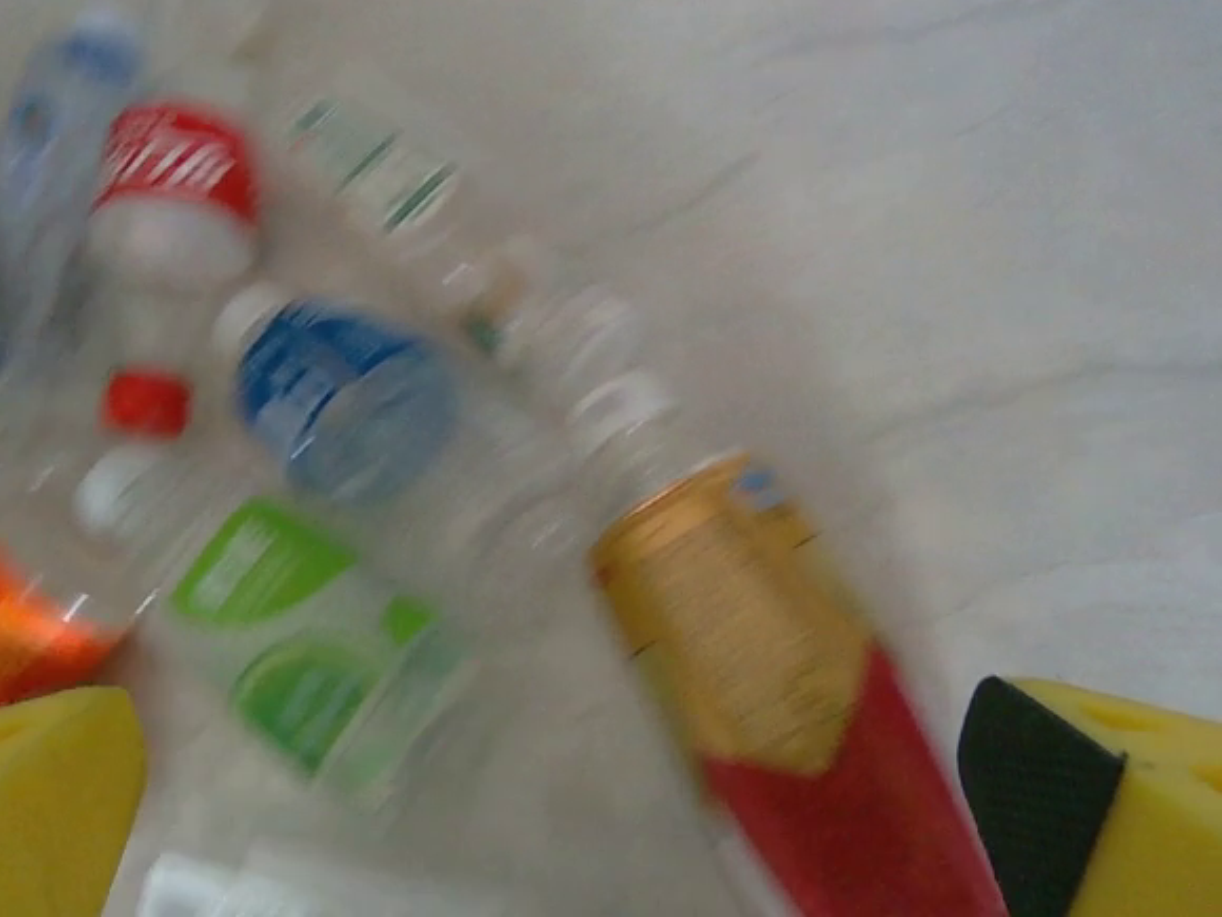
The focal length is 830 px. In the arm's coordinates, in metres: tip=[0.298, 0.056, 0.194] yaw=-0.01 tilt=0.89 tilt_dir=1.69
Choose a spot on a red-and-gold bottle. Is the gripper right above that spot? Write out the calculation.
Red-and-gold bottle: at (780, 688)
Where the gripper would land: (641, 764)
Error right in the image: about 0.038 m
Error up in the image: about 0.014 m
Image right, in the arm's axes = (cos(yaw), sin(yaw)) = (cos(-0.01), sin(-0.01)) = (1.000, -0.010)
Image up, in the arm's axes = (-sin(yaw), cos(yaw)) = (0.010, 1.000)
Move = error right * image right + error up * image up = 0.038 * (1.000, -0.010) + 0.014 * (0.010, 1.000) = (0.038, 0.014) m
New position = tip + move = (0.298, 0.056) + (0.038, 0.014) = (0.336, 0.070) m
Distance to move = sqrt(0.038^2 + 0.014^2) = 0.040 m
Lined up (within 0.02 m)? 0.040 >= 0.02, so no
